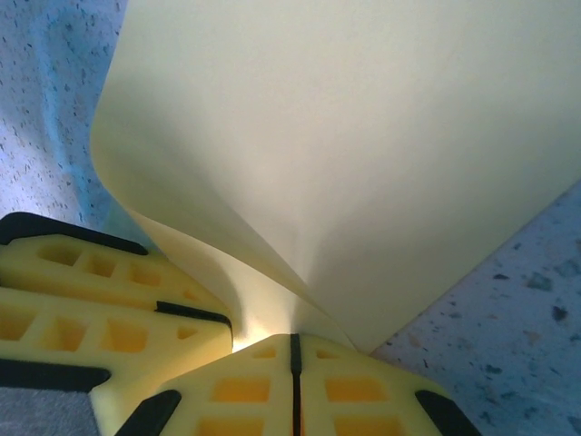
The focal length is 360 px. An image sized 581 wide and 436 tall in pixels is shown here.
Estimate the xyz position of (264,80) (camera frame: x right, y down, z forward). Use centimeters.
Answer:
(-0.6, -2.9, 7.2)

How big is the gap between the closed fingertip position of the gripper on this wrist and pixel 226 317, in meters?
0.023

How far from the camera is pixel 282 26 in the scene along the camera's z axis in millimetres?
66

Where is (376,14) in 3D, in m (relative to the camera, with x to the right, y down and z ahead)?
(0.013, -0.033, 0.056)

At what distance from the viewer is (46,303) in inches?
3.07

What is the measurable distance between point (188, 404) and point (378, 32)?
6.9 cm

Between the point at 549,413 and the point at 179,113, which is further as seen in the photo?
the point at 179,113

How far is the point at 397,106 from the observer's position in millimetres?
59

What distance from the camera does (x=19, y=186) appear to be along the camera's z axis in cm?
18.2

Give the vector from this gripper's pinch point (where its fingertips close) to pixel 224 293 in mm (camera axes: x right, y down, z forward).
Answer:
(-21, -14, 10)

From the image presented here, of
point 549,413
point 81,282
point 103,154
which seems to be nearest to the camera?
point 549,413

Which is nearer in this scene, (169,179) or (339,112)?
(339,112)

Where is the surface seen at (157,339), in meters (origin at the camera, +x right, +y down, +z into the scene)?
(-0.031, 0.027, 0.082)

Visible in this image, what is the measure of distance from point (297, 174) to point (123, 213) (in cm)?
8.0

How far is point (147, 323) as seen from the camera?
8.5cm

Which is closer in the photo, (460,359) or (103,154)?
(460,359)

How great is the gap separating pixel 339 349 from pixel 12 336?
0.067 m

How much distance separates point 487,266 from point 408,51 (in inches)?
1.46

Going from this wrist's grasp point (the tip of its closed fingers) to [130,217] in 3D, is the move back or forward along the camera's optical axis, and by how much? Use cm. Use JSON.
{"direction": "forward", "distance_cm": 3.1}

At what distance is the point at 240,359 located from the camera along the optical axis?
0.246ft

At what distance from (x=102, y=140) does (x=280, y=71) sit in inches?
3.02

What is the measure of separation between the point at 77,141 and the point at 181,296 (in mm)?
74

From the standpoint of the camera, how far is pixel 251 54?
72mm

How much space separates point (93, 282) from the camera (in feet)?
0.299

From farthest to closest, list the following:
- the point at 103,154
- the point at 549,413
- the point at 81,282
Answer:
the point at 103,154 → the point at 81,282 → the point at 549,413

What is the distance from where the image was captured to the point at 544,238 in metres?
0.053

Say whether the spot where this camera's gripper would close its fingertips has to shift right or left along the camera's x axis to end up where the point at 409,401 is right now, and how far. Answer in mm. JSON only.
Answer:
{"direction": "right", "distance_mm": 18}
